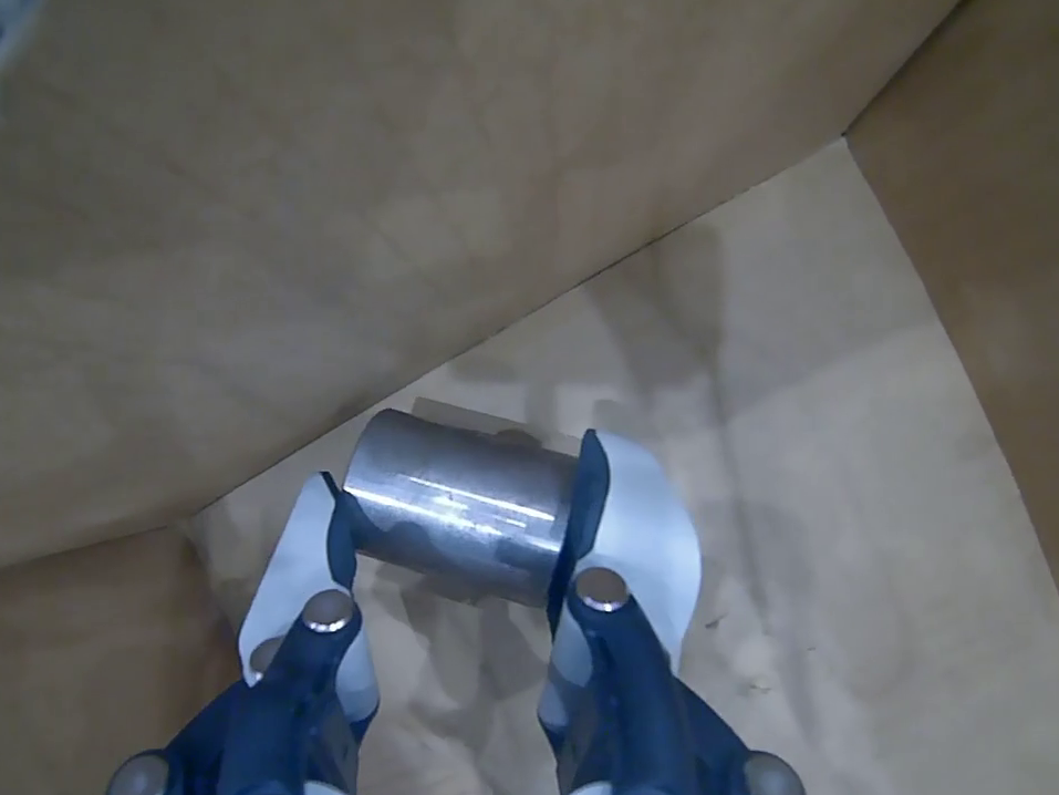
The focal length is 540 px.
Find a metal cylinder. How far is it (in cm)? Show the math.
Location: (460, 506)
Edges: (435, 576), (476, 432)
Size in pixels = √((476 - 435)² + (576 - 432)²) = 150 px
Real size ≈ 3.3 cm
Distance = focal length × real size / size in pixels = 540 × 3.3 / 150 = 11.9 cm
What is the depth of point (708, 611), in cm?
14.8
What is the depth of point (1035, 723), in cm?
13.4
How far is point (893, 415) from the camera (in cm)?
13.8
